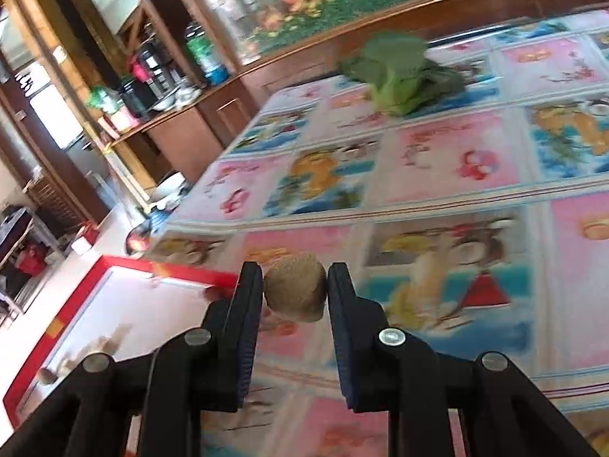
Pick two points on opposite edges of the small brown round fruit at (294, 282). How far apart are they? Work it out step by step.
Actual span ≈ 2.4 cm
Edge pixels: (294, 254), (294, 321)
Span in the image = 321 - 254 = 67 px
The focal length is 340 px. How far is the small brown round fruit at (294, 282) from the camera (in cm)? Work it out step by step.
Distance from the camera = focal length · actual span / span in the image = 340 · 2.4 / 67 = 12.2 cm
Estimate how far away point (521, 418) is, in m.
0.048
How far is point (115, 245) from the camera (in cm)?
261.7
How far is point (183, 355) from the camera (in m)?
0.072
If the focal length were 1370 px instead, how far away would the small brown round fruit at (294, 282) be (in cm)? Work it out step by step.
Distance from the camera = focal length · actual span / span in the image = 1370 · 2.4 / 67 = 49.1 cm
